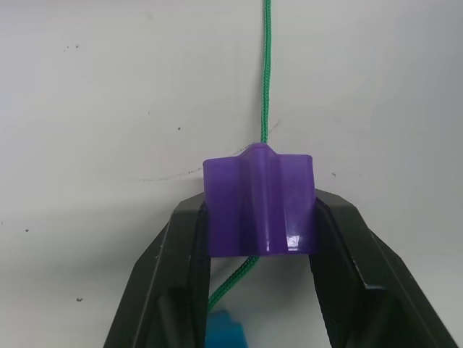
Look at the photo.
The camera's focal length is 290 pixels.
Jaw opening for the purple block at x=260, y=199?
A) 0.246 m
B) 0.032 m
C) 0.063 m
D) 0.125 m
B
What's the depth to the purple block at x=260, y=199?
A) 0.123 m
B) 0.076 m
B
how far the purple block at x=260, y=199 from the bright blue block at x=225, y=334
A) 0.069 m
B) 0.170 m
C) 0.108 m
D) 0.044 m
D
